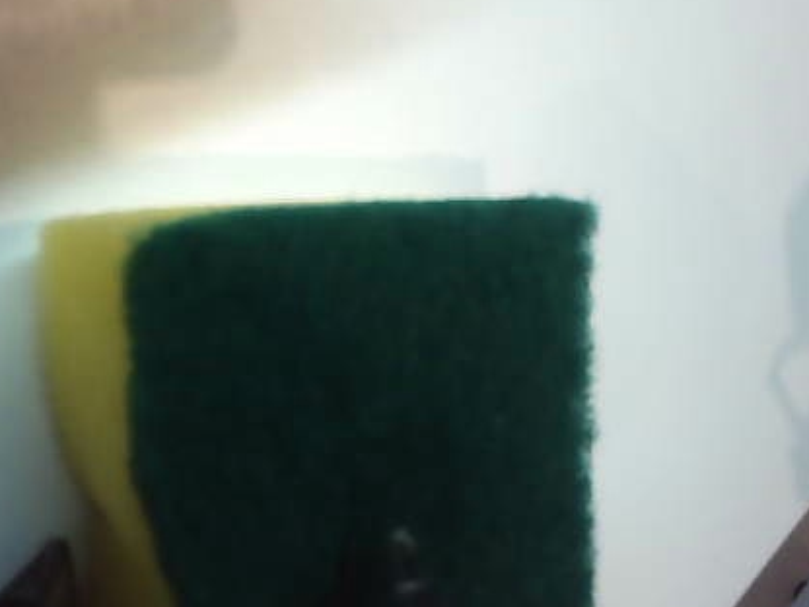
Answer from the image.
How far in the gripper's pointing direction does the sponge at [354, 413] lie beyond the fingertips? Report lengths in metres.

0.005

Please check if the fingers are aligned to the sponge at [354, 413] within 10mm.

no

